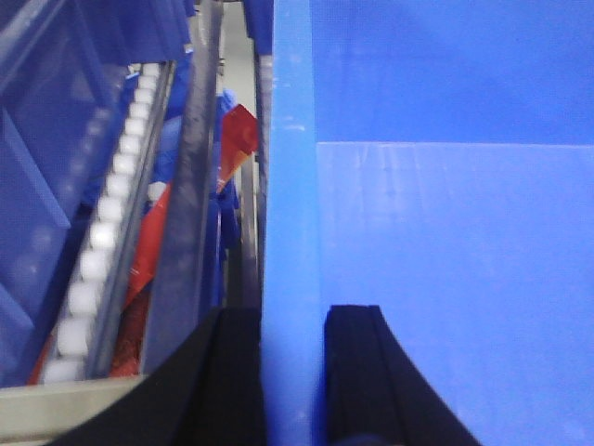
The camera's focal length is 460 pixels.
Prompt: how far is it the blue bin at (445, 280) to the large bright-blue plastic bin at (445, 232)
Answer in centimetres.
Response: about 3.5 cm

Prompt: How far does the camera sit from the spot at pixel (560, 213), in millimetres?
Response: about 318 mm

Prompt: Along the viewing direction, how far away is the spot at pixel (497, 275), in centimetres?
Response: about 29.1 cm

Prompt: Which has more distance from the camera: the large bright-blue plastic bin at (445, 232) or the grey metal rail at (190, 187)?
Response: the grey metal rail

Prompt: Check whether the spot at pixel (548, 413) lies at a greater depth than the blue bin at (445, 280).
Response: no

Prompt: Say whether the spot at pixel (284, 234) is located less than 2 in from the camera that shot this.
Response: no

